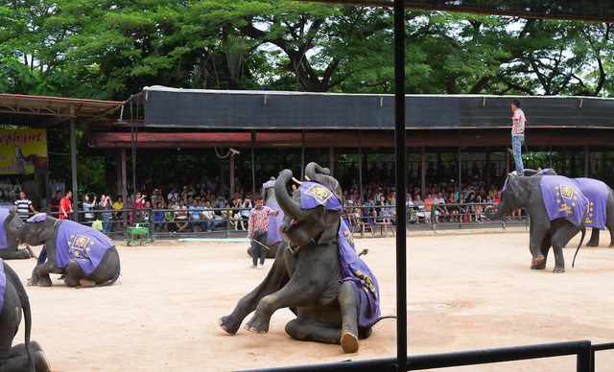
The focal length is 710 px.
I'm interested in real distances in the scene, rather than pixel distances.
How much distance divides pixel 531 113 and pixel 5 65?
1758 cm

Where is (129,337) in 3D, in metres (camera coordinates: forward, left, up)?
(7.42, 1.85, -1.59)

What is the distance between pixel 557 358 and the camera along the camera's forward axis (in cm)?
663

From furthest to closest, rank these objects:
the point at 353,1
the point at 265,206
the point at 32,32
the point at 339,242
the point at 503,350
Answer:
the point at 32,32, the point at 265,206, the point at 339,242, the point at 353,1, the point at 503,350

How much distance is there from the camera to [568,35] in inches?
1184

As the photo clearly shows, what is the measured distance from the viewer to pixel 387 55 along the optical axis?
27.1m

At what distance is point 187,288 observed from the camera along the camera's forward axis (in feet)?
36.1

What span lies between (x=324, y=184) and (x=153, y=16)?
18493 millimetres

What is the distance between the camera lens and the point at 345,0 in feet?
13.3

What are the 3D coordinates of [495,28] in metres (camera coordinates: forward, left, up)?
(29.83, -7.93, 6.64)

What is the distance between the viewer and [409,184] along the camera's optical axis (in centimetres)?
2462

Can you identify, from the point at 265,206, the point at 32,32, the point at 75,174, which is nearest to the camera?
the point at 265,206

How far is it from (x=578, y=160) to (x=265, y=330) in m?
26.9

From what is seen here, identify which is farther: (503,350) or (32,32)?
(32,32)

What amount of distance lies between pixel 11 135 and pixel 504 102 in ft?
49.4

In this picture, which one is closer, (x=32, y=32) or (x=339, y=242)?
(x=339, y=242)

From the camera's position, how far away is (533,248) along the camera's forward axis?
12.8 metres

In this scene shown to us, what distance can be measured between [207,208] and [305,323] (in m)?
12.8

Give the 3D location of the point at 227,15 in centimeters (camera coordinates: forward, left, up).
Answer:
(2470, 276, 594)

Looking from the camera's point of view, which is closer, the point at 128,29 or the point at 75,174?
the point at 75,174

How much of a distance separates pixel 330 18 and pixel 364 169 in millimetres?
6325

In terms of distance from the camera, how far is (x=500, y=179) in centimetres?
2616

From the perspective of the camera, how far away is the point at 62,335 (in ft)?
24.8
